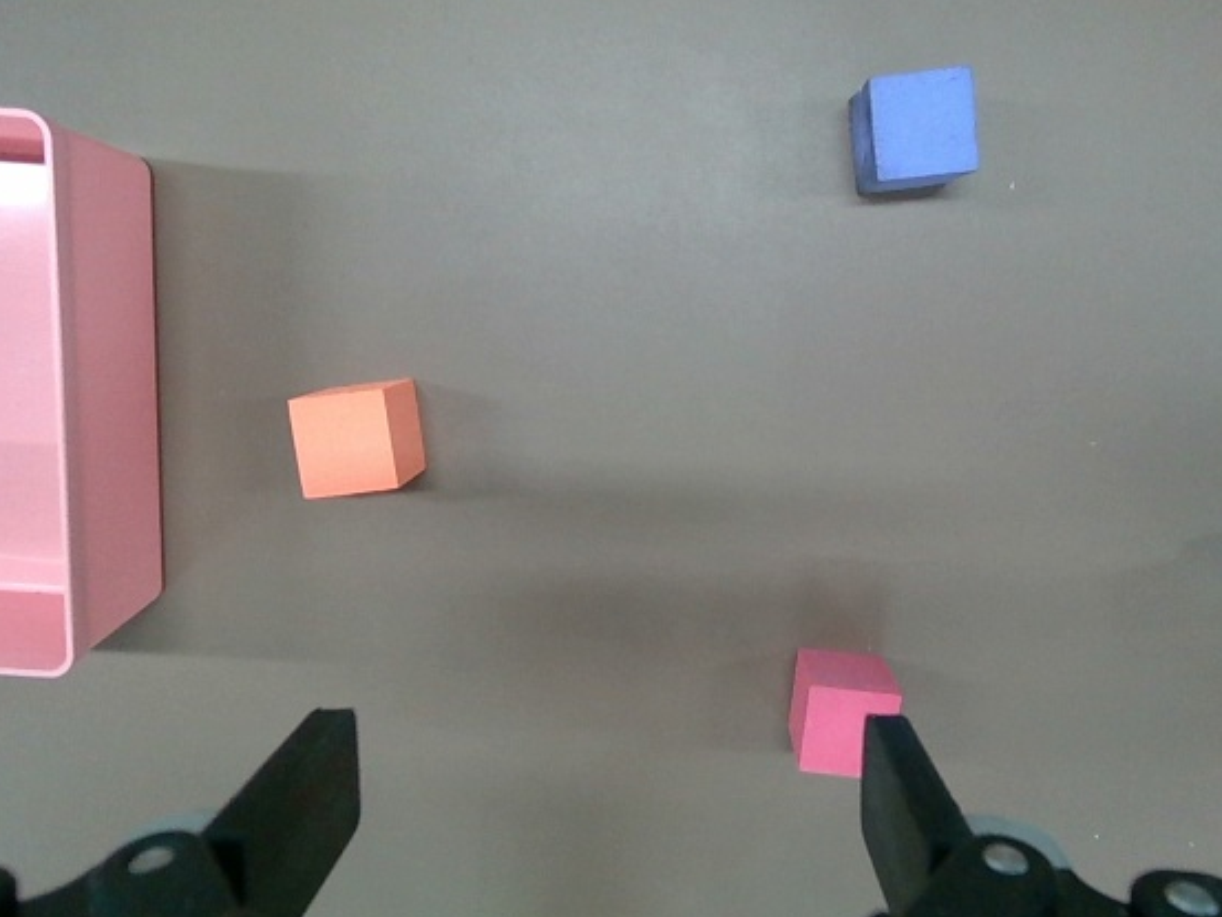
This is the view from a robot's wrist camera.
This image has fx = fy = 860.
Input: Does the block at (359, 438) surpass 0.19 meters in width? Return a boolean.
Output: false
